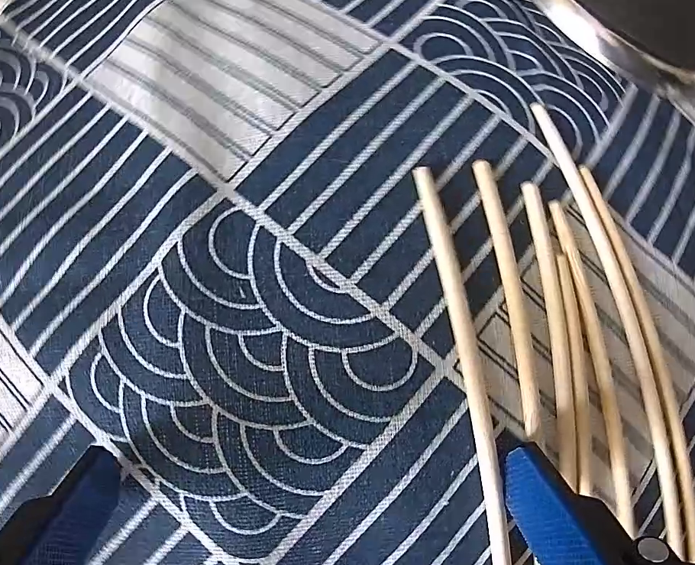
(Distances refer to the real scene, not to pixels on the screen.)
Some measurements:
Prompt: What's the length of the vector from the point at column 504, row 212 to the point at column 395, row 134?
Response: About 0.038m.

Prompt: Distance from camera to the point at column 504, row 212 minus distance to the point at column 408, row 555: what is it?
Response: About 0.024m.

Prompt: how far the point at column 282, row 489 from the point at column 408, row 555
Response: About 0.037m.

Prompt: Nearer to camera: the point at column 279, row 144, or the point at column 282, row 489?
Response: The point at column 282, row 489.

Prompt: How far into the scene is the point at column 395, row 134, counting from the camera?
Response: About 0.132m.

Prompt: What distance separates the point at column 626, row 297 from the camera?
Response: About 0.122m.

